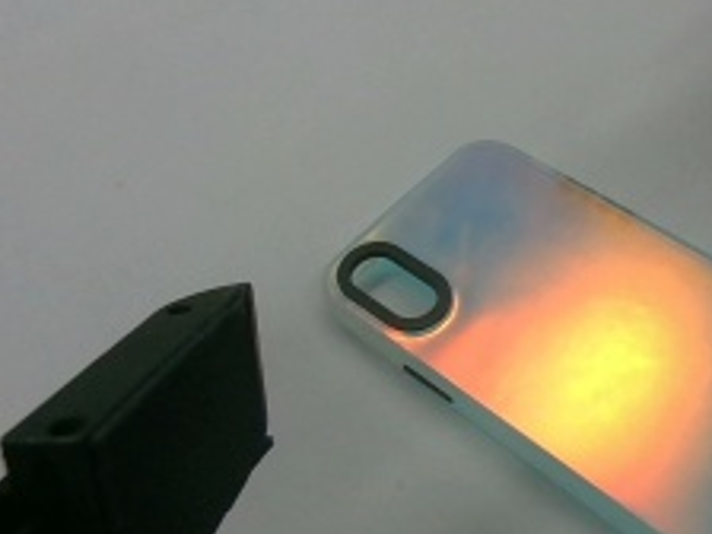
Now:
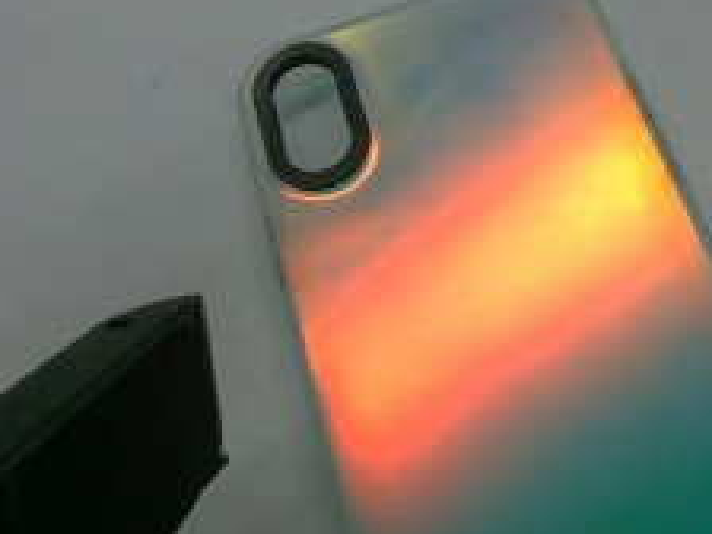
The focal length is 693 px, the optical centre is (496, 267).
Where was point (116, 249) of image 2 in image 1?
hidden
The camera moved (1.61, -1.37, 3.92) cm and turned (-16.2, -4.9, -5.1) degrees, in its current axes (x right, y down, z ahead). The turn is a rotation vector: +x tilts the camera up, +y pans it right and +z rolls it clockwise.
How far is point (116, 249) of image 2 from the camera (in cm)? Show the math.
Same point in image 1: hidden, so can't triangulate
Estimated depth ≈ 13.5 cm
